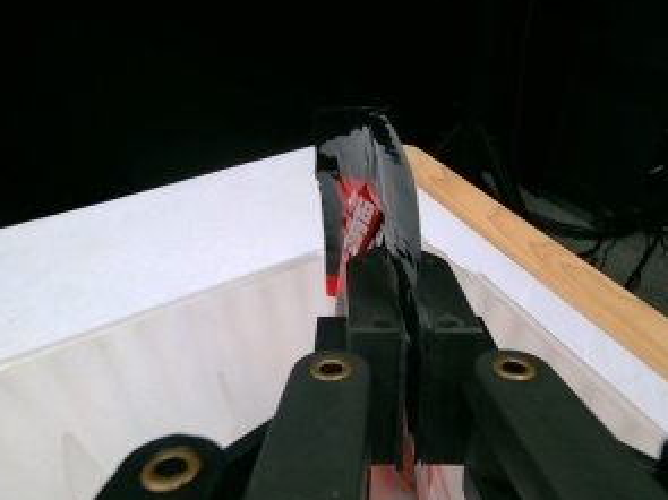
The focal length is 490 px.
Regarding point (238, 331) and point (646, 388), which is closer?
point (238, 331)

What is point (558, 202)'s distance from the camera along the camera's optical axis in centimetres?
162.6

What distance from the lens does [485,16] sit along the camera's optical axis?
43.94 inches

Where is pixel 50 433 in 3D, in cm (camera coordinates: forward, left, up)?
(17.1, 9.7, -6.3)

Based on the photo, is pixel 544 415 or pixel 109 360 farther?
pixel 109 360

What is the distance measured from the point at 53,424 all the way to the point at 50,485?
0.095ft

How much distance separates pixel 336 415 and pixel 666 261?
1.620 m

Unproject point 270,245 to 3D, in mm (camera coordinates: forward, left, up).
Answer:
(351, 44, 3)

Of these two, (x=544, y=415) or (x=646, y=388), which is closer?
(x=544, y=415)

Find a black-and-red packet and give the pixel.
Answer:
(367,197)

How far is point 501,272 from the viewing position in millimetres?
327

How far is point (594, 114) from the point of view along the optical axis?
1.412 m

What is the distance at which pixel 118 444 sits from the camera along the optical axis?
0.613ft

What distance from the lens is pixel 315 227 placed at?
36.7 centimetres

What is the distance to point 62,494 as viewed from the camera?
18.6cm

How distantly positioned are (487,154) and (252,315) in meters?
1.277

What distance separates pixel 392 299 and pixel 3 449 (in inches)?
6.07

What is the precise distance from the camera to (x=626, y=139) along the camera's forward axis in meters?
1.372
